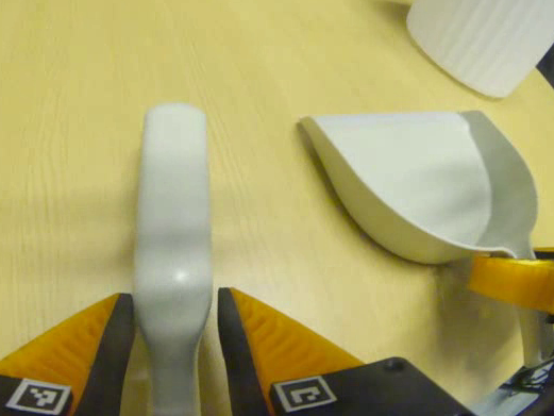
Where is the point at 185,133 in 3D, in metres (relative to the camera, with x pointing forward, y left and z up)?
(0.157, 0.044, 0.041)

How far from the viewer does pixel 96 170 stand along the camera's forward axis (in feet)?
0.68

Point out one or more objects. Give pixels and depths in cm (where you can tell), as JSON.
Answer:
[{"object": "grey plastic broom", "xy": [172, 214], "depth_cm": 13.7}, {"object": "bin", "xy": [491, 6]}, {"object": "dustpan", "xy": [417, 182]}]

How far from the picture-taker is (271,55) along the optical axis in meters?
0.31

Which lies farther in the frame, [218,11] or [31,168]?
[218,11]

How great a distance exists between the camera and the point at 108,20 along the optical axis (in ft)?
0.92

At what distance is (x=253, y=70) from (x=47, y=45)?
214 mm

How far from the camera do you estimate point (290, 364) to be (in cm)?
10.1

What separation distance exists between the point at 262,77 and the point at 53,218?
0.736ft

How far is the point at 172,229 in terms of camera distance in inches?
5.32

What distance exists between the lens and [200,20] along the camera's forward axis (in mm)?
311

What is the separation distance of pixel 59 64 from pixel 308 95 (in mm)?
238

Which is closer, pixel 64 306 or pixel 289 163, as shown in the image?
pixel 64 306

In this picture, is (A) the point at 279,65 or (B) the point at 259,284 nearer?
(B) the point at 259,284

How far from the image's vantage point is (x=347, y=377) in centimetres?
8.6

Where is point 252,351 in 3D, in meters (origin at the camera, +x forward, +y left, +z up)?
(0.108, 0.005, -0.056)

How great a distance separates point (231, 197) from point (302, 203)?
0.05 meters

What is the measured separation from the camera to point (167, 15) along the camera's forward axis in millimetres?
304
